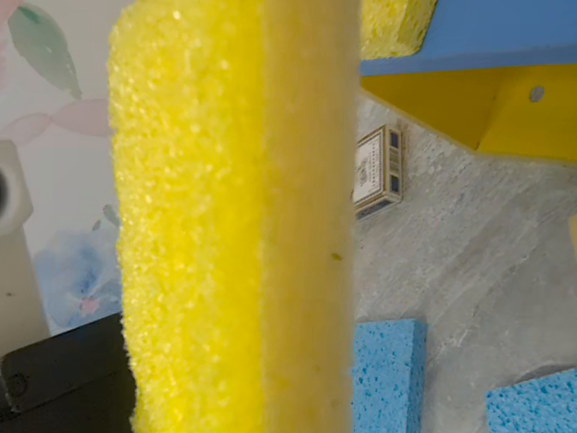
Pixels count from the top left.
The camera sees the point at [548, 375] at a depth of 12.9 in.
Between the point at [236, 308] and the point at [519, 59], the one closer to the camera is the point at [236, 308].
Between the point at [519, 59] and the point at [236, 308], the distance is 7.5 in.
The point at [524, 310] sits 13.8 in from the camera.
